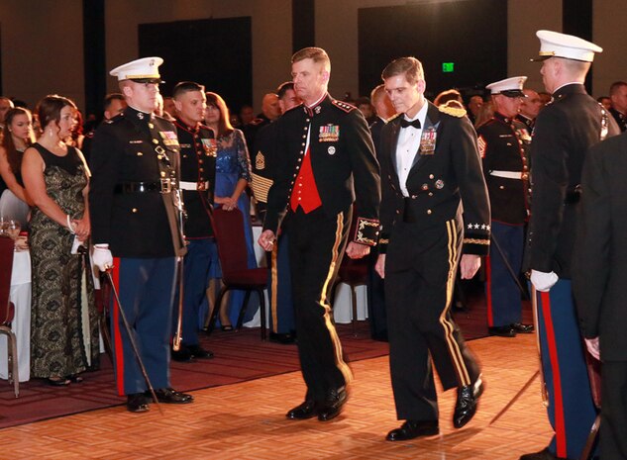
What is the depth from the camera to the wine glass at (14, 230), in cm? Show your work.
Edge pixels: (17, 221), (14, 241)
True size across the view ≈ 11.6 cm
Size in pixels = √((17 − 14)² + (241 − 221)²) = 20 px
Focal length ≈ 1170 px
Depth = focal length × true size / size in pixels = 1170 × 11.6 / 20 = 678.6 cm
